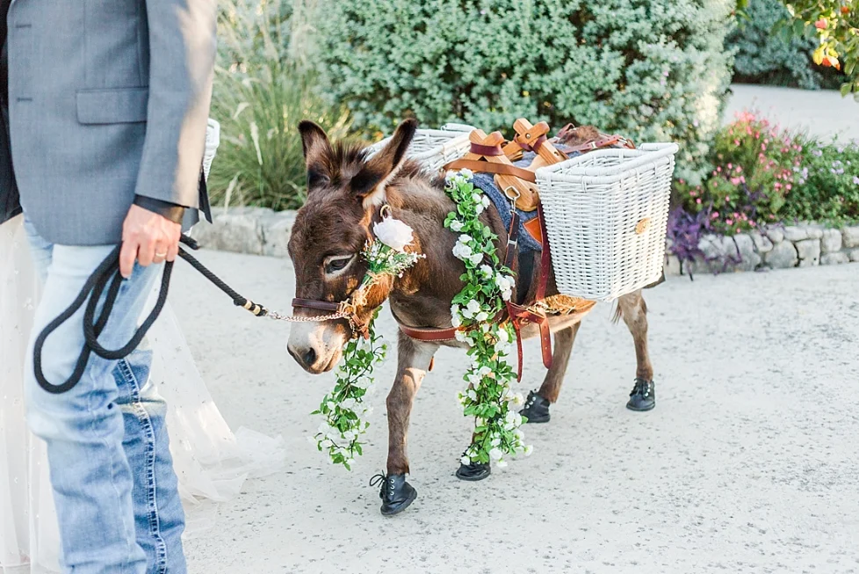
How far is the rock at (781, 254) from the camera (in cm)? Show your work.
Opposite edges: (763, 258), (798, 258)
Actual size ≈ 23.4 cm
Size in the image = 798 − 763 = 35 px
Focal length ≈ 940 px
Depth = focal length × actual size / size in the image = 940 × 23.4 / 35 = 628.5 cm
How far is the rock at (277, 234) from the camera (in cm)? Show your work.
Opposite edges: (281, 211), (273, 256)
Actual size ≈ 34.7 cm
Size in the image = √((281 − 273)² + (256 − 211)²) = 46 px
Depth = focal length × actual size / size in the image = 940 × 34.7 / 46 = 709.1 cm
